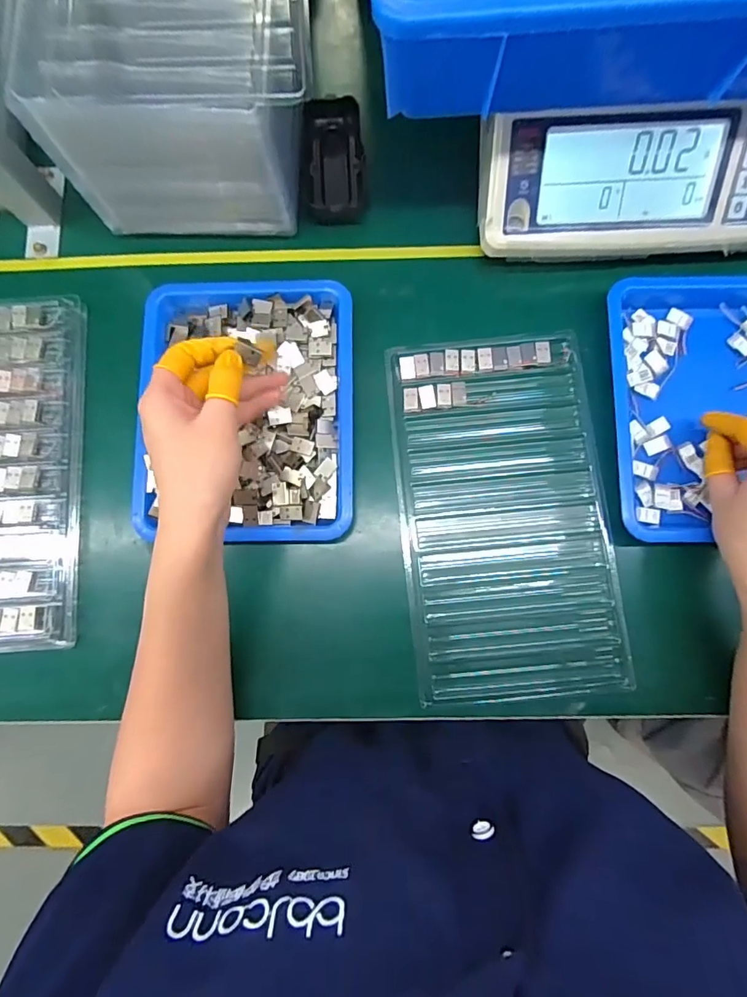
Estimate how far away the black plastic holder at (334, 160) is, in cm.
42.6
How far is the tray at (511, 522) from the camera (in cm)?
38.5
